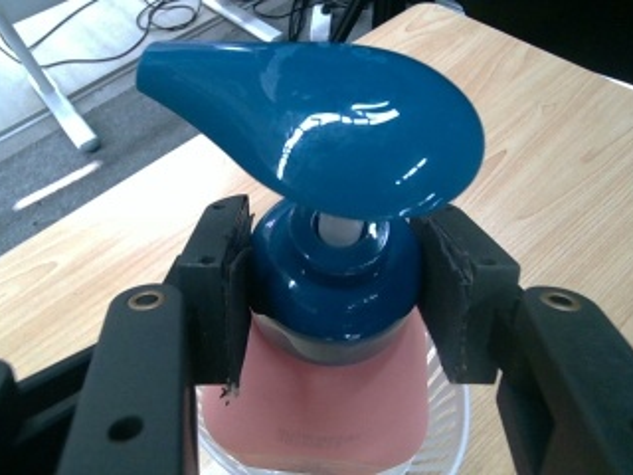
Q1. nearer the camera? the spot at pixel 220,192 or the spot at pixel 485,313
Return JSON.
A1. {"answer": "spot at pixel 485,313"}

Q2. nearer the camera? the spot at pixel 303,315 or the spot at pixel 448,74
Return JSON.
A2. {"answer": "spot at pixel 303,315"}

Q3. nearer the camera? the spot at pixel 578,169 or the spot at pixel 38,416
Return JSON.
A3. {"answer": "spot at pixel 38,416"}

Q4. What depth does the camera see the spot at pixel 525,50 at? (Unit: inches) No need to be exact. Return JSON.
A4. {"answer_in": 18}

Q5. Please give distance of the spot at pixel 525,50 from the spot at pixel 485,313. (Unit: inches) No need to be exact. Return JSON.
A5. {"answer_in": 19}

Q6. Give me the direct distance from the spot at pixel 303,315 to the spot at pixel 220,192. (Unit: inches) No need to be exact. Return JSON.
A6. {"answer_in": 12}

Q7. Estimate the real-world distance between the spot at pixel 38,416 and the spot at pixel 578,169. (Unit: inches) No need to be exact. Return JSON.
A7. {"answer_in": 16}

